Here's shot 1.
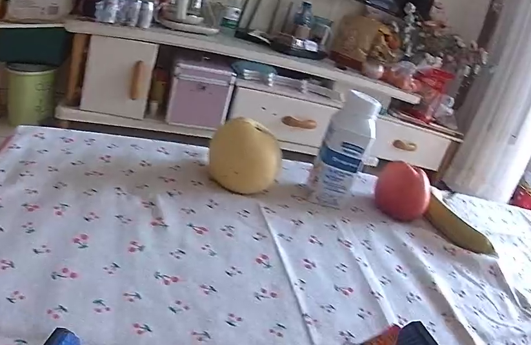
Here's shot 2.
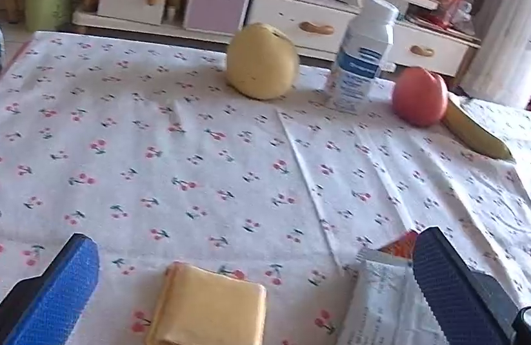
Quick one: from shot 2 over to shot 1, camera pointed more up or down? up
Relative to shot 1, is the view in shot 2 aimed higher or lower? lower
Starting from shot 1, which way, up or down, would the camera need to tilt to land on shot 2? down
